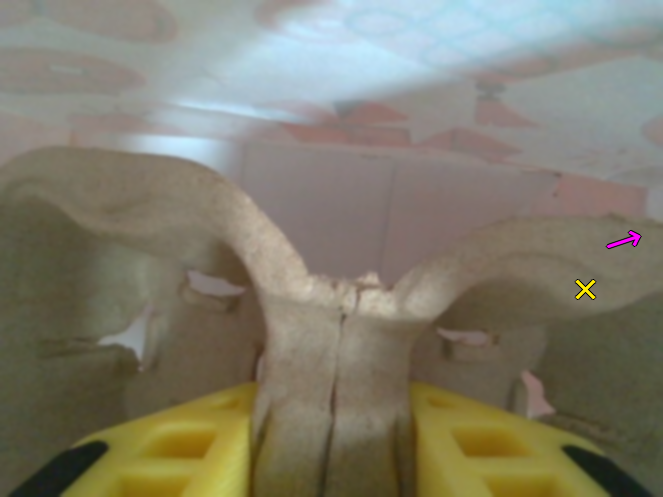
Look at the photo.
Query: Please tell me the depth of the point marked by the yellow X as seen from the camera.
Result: 0.081 metres
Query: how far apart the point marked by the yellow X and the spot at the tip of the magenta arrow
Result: 0.013 metres
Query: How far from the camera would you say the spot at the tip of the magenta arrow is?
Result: 0.076 metres
